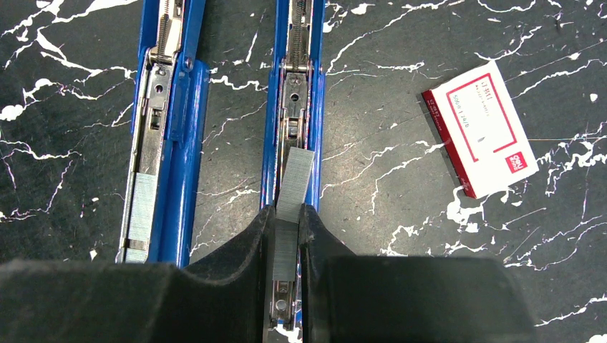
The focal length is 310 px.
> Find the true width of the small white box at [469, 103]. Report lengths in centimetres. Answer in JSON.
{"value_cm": 4.1}
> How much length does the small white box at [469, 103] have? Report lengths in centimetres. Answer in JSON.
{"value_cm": 6.8}
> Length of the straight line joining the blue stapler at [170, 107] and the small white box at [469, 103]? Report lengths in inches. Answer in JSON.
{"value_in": 6.3}
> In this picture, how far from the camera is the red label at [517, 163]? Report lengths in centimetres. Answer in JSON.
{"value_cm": 17.3}
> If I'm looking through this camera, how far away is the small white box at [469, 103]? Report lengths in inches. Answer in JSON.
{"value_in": 6.7}
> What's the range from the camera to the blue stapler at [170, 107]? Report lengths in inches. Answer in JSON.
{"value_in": 6.1}
